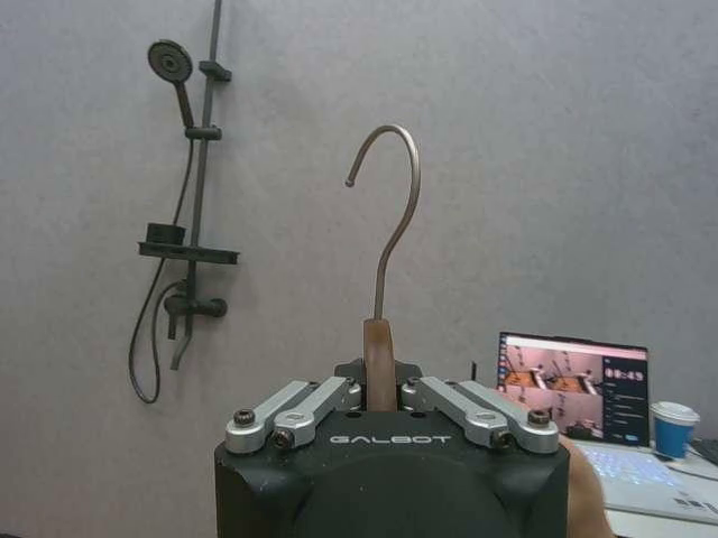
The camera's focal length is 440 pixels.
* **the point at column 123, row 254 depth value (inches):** 55.6
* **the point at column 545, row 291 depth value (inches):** 47.1
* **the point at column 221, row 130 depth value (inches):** 53.2
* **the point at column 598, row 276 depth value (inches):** 46.1
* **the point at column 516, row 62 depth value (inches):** 47.2
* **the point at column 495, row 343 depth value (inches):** 48.1
